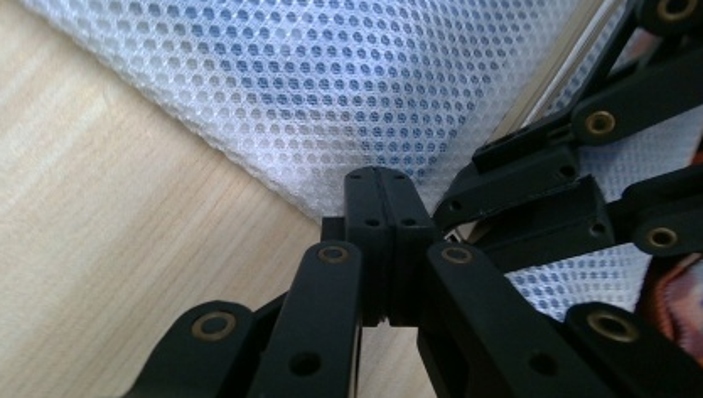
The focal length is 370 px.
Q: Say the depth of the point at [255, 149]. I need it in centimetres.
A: Close to 10.0 cm.
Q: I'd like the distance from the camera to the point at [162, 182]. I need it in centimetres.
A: I'd estimate 9.6 cm.
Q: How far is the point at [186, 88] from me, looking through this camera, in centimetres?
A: It's 9.3 cm away.
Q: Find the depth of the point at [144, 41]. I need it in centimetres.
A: That's 8.9 cm.
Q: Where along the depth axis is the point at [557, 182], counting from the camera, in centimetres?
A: The camera is 8.1 cm from the point at [557, 182].
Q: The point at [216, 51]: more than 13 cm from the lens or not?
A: no
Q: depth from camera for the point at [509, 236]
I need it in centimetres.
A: Roughly 9.5 cm from the viewpoint.
